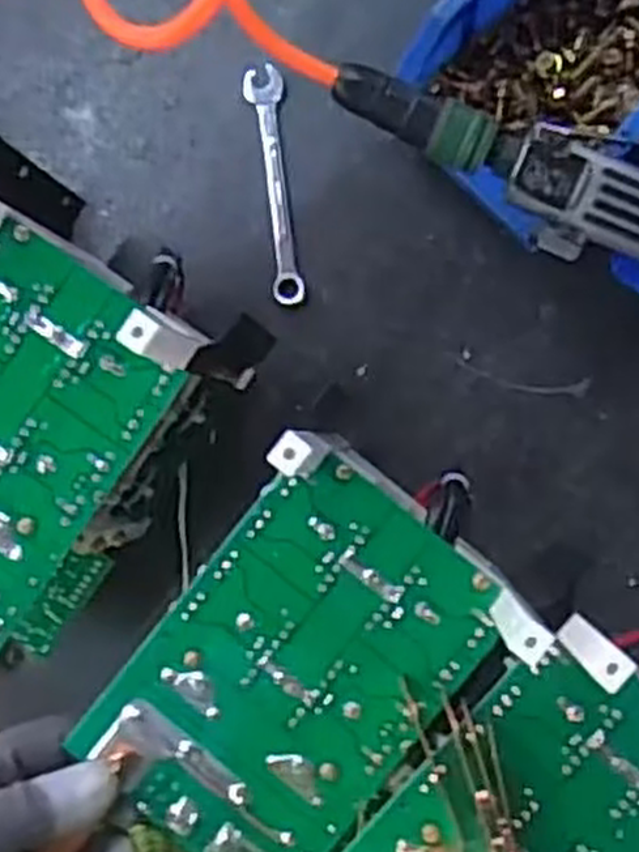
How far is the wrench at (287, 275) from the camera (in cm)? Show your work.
Edges: (261, 64), (285, 307)
Real size across the view ~ 13.3 cm
Size in pixels = sqrt((285 - 261)**2 + (307 - 64)**2) = 244 px
Focal length ~ 1020 px
Distance from the camera = focal length * real size / size in pixels = 1020 * 13.3 / 244 = 55.6 cm
